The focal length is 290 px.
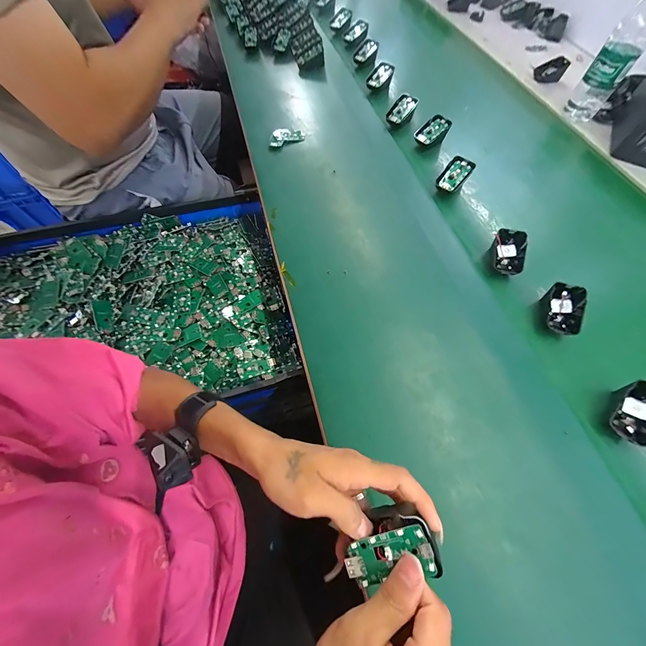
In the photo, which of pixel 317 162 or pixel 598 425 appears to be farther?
pixel 317 162

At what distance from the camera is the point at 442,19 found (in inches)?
40.07

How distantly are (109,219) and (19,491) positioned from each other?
0.601 metres

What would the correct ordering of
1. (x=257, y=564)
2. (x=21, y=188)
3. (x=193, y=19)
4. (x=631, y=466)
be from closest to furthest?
(x=631, y=466) → (x=257, y=564) → (x=193, y=19) → (x=21, y=188)

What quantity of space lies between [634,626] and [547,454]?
148 mm

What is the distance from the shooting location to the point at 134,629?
0.291 meters

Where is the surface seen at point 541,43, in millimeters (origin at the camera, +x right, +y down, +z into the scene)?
(630, -807, 838)

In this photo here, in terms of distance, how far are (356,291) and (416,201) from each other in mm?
227

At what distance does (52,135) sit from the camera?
19.21 inches

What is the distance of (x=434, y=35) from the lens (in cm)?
109.2

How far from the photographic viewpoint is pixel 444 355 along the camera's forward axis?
0.404 m

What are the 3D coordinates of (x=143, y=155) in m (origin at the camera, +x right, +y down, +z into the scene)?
(-0.400, -0.372, 0.645)

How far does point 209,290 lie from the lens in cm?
56.7

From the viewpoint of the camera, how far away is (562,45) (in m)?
0.829

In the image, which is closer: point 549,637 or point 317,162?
point 549,637

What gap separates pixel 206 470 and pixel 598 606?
482mm

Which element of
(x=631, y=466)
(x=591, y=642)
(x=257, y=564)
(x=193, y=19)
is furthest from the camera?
(x=193, y=19)

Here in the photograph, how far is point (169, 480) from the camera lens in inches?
10.40

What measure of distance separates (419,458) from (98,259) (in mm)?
674

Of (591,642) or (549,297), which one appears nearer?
(591,642)

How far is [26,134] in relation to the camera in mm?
490

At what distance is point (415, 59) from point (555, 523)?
1.610 metres

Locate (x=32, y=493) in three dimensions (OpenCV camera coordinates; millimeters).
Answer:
(-206, 120, 205)
